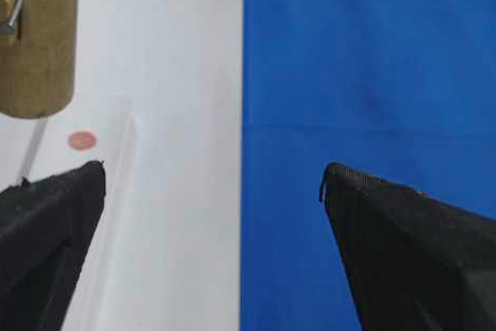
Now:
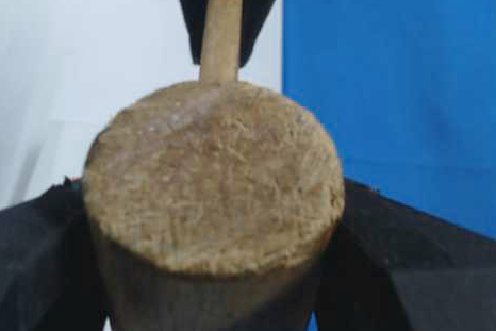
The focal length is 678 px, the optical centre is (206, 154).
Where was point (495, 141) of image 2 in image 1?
[415, 110]
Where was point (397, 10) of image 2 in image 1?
[338, 16]
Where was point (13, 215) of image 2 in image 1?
on the gripper
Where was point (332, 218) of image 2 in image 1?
moved
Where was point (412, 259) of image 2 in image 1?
on the gripper
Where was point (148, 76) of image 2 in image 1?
[134, 66]
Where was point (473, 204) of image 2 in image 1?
[396, 155]
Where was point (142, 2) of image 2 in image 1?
[127, 12]
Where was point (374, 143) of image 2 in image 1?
[317, 113]
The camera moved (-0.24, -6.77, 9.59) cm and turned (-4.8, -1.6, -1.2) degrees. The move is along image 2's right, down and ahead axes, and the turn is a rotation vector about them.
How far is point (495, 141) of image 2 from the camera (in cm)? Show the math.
Same point in image 1: (415, 110)
Lens distortion: small
Without the rotation = (415, 110) rotated by (4.8, 1.6, 1.2) degrees = (439, 57)
Disparity in y = 57 - 141 = -84 px
Pixels from centre = 57 - 154 = -97 px
Depth = (focal length · move down - pixels from centre · move ahead) / disparity = (678 · (-6.77) - (-97) · 9.59) / (-84) = (-4590.06 - (-930.23)) / (-84) = -3659.83 / (-84) = 43.6 cm
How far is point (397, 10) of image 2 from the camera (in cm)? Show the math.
Same point in image 1: (338, 16)
Lens distortion: small
Without the rotation = (338, 16) rotated by (4.8, 1.6, 1.2) degrees = (364, -42)
Disparity in y = -42 - 10 = -52 px
Pixels from centre = -42 - 154 = -196 px
Depth = (focal length · move down - pixels from centre · move ahead) / disparity = (678 · (-6.77) - (-196) · 9.59) / (-52) = (-4590.06 - (-1879.64)) / (-52) = -2710.42 / (-52) = 52.1 cm
